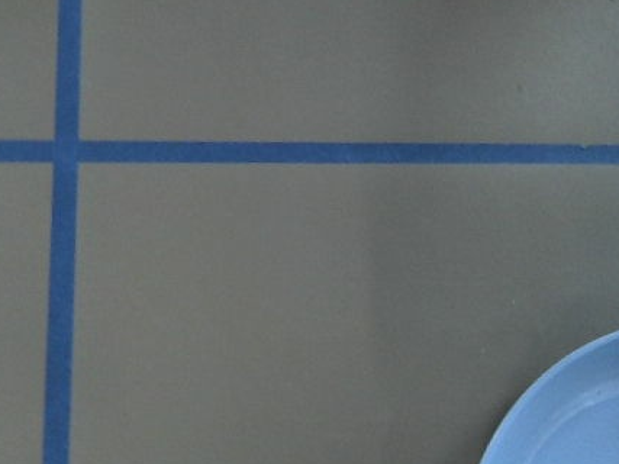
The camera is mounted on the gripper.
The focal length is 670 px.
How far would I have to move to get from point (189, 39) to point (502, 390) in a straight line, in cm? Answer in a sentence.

Measured point to point, point (189, 39) and point (502, 390) are 20.5 centimetres apart.

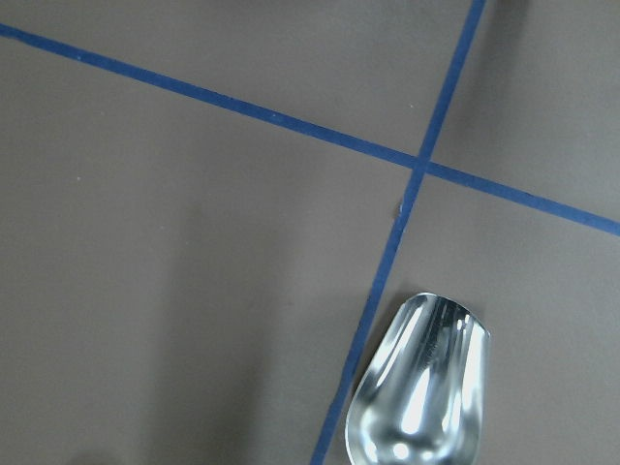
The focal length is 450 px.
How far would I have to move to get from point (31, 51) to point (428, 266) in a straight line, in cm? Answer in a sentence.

Measured point to point, point (31, 51) and point (428, 266) are 36.4 centimetres apart.

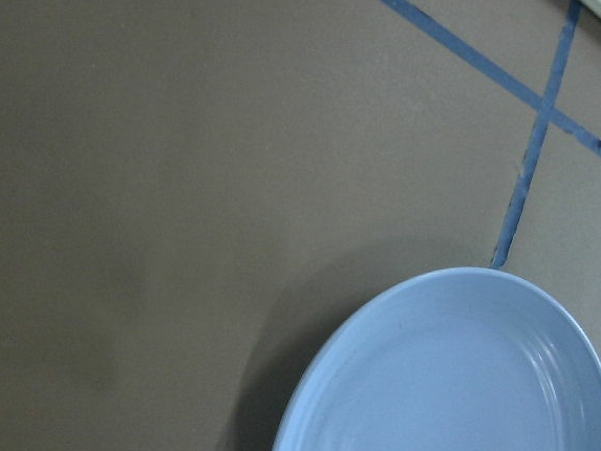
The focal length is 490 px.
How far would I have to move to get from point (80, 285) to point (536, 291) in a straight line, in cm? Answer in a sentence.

Measured point to point, point (80, 285) and point (536, 291) are 21.4 centimetres apart.

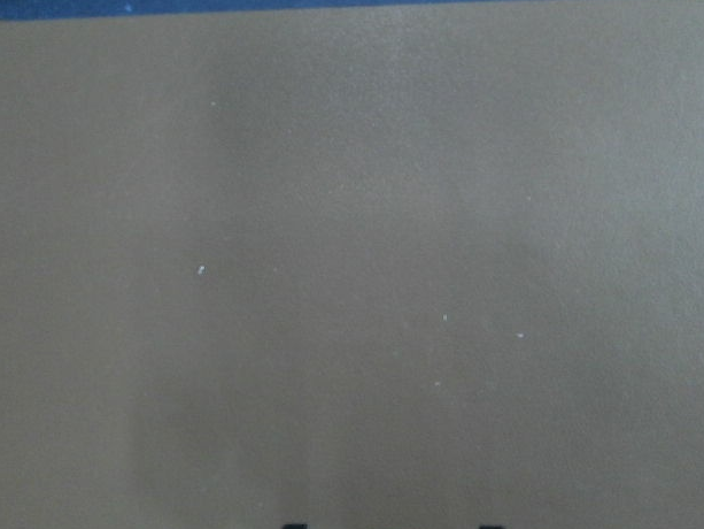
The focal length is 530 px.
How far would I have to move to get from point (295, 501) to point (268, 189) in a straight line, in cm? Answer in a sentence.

Measured point to point, point (295, 501) and point (268, 189) are 9.8 centimetres apart.

